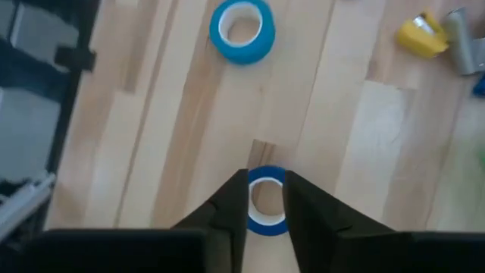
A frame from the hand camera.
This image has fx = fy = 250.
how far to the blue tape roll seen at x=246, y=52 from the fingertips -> 0.158 metres
